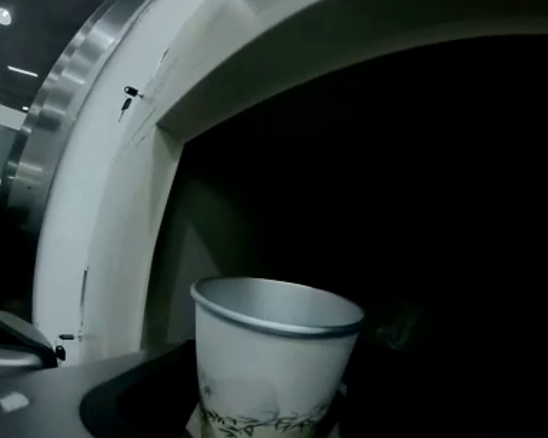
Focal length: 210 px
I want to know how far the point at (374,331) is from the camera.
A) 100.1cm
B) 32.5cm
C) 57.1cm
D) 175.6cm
B
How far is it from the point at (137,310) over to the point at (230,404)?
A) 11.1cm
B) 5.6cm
A
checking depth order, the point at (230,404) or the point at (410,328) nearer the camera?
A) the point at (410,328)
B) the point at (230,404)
B
